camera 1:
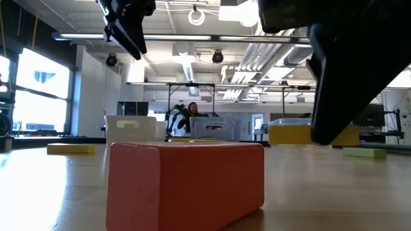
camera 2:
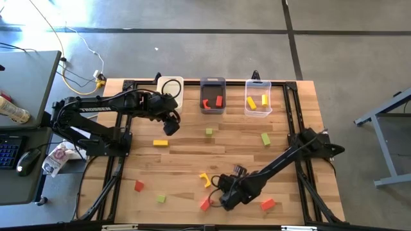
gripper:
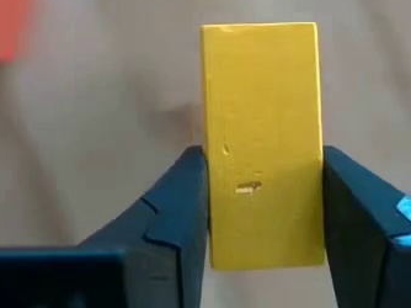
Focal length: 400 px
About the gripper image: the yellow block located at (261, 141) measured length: 0.057 m.
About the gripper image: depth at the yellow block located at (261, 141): 0.094 m.
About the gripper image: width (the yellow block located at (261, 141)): 0.028 m.
